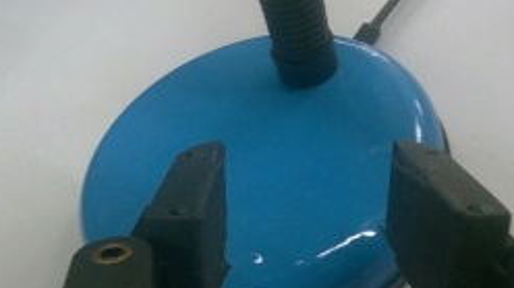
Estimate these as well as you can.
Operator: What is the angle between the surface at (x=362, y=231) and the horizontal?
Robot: 18 deg.
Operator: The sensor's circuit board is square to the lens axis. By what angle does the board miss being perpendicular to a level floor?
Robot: 44 deg.
